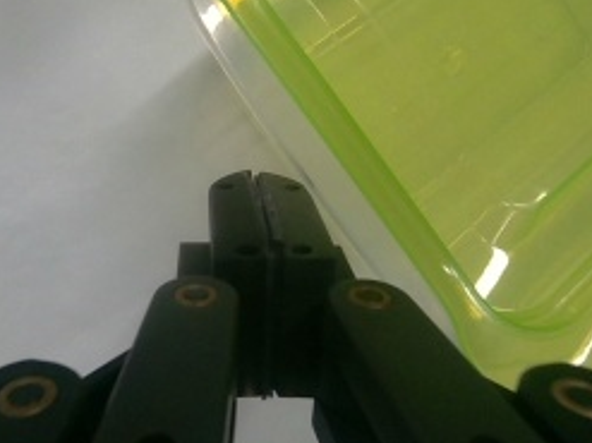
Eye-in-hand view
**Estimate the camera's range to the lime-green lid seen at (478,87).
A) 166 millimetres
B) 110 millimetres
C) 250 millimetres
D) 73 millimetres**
A)

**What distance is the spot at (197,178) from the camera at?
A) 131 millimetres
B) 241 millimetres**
A)

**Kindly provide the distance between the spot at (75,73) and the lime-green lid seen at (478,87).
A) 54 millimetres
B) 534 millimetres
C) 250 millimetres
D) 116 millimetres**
D)

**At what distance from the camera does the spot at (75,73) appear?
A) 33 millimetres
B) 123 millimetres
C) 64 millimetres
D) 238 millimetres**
B)

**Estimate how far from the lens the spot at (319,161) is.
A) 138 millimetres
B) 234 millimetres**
A)

